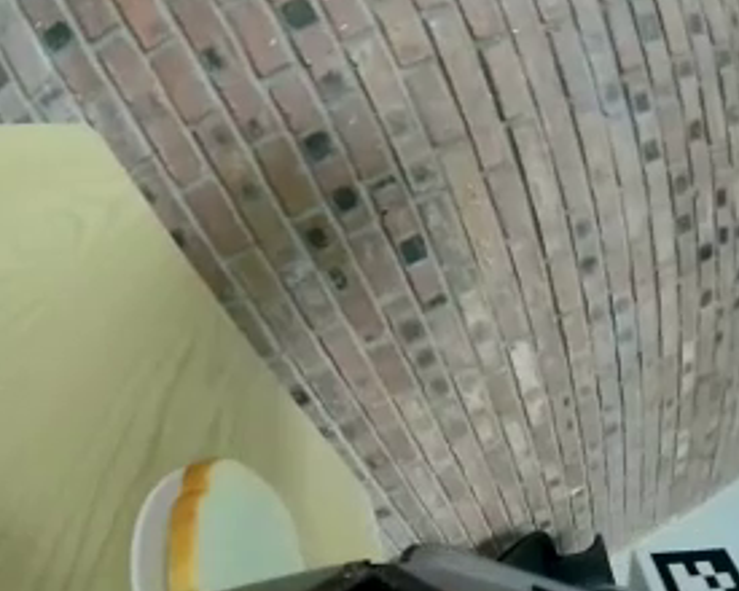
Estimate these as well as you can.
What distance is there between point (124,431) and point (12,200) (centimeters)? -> The distance is about 17.0 cm.
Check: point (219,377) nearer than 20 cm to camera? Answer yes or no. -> No
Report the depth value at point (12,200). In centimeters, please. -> The depth is 21.8 cm.
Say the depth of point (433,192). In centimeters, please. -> It's about 63.8 cm away.
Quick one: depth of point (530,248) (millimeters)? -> 694 mm or so.
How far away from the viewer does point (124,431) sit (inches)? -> Point (124,431) sits about 8.5 in away.
